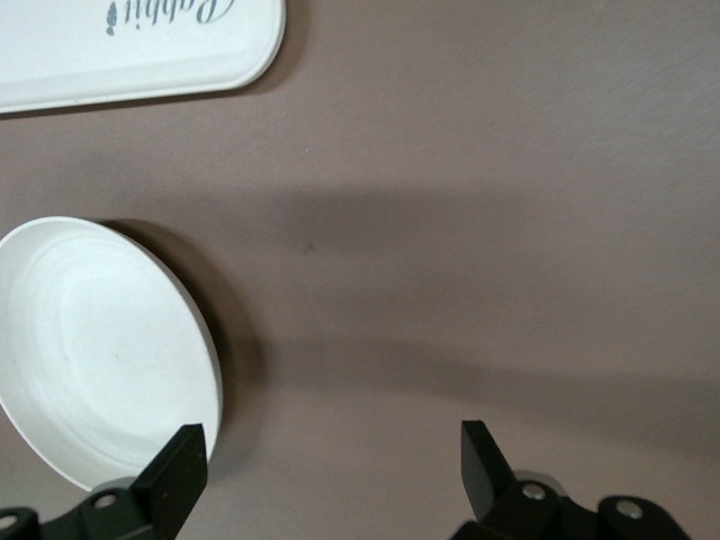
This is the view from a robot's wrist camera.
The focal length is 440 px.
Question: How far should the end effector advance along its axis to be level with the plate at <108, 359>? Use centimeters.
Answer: Close to 14.2 centimeters.

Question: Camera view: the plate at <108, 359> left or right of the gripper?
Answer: Should be left.

